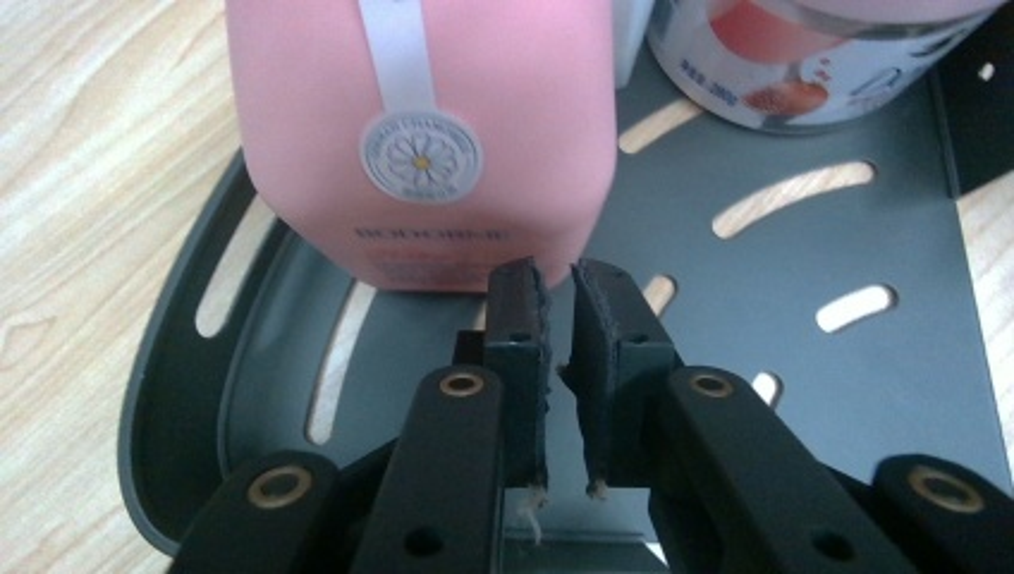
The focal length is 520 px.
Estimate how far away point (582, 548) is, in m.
0.14
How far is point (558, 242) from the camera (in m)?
0.10
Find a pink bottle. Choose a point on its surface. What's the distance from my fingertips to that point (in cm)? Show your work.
Where the fingertips would meet: at (553, 296), depth ≈ 11.2 cm
Pink bottle: at (426, 113), depth ≈ 9.1 cm
Forward = object depth - fingertip depth = 9.1 - 11.2 = -2.1 cm
Right of the fingertips ≈ -2.4 cm
Down from the fingertips ≈ -3.2 cm
Total distance = √(forward² + right² + down²) = √((-2.1)² + (-2.4)² + (-3.2)²) = 4.5 cm
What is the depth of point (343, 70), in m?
0.09
